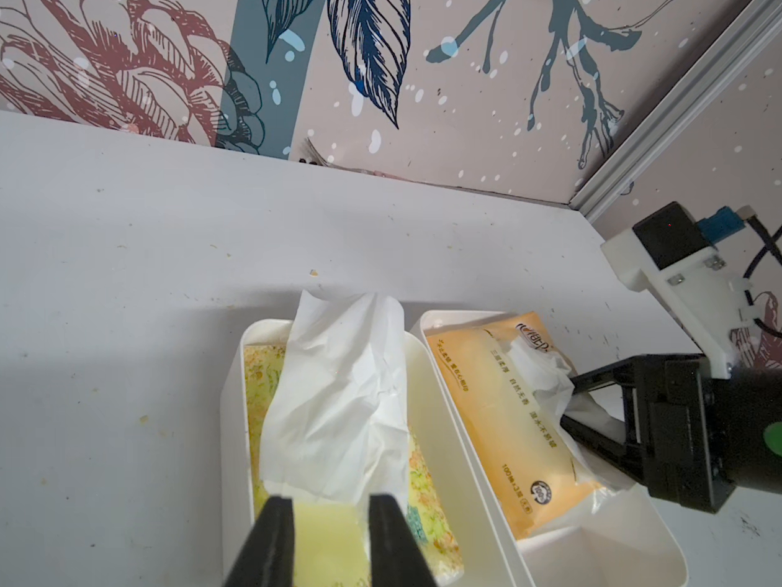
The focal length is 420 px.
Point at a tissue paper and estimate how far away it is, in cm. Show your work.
Position in the image: (332, 432)
Opposite edges: (332, 503), (339, 300)
Apparent span = √((339 - 332)² + (503 - 300)²) = 203 px
Real span ≈ 10.7 cm
Depth = focal length · real span / apparent span = 420 · 10.7 / 203 = 22.1 cm
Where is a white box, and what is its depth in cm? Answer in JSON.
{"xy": [597, 574], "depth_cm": 28.7}
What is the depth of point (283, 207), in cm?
41.1
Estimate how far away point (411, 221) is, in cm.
48.9
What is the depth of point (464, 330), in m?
0.303
